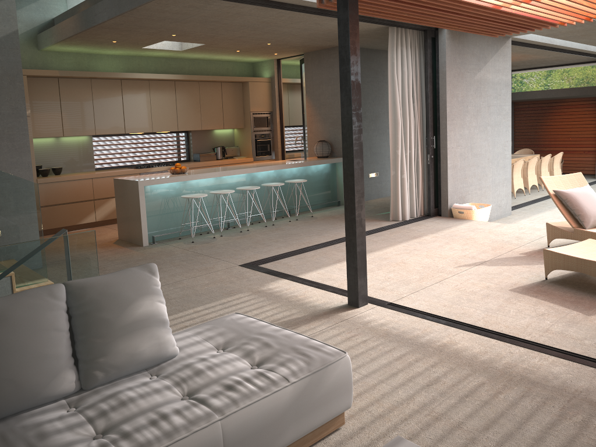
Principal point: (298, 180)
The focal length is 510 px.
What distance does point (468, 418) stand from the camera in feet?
8.73

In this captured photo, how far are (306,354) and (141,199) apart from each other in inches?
193

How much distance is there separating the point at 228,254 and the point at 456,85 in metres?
4.50

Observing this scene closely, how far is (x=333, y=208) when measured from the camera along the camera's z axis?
9377mm

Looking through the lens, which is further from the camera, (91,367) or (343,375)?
(343,375)

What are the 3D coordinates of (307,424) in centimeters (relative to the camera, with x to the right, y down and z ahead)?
(4, 113, 239)

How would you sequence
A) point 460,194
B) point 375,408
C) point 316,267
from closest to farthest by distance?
point 375,408 < point 316,267 < point 460,194

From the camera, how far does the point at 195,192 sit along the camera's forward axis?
7.69m

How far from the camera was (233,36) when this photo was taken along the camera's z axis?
7.95 m

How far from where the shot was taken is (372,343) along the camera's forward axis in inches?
142

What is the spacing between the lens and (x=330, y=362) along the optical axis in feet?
8.18

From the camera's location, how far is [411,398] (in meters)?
2.88

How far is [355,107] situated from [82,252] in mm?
2304

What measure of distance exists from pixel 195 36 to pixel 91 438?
666cm

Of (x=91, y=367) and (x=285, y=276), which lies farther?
(x=285, y=276)

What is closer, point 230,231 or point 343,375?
point 343,375

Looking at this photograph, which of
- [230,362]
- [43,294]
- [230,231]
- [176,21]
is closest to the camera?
[43,294]

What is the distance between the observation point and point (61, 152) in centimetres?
875

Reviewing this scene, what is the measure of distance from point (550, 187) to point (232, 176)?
4519 mm

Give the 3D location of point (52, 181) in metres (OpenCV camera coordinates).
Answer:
(-3.86, 0.02, 8.08)

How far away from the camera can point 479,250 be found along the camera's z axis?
605cm

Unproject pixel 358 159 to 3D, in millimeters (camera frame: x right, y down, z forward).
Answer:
(498, -173, 4213)

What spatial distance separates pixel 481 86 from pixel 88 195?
22.3ft
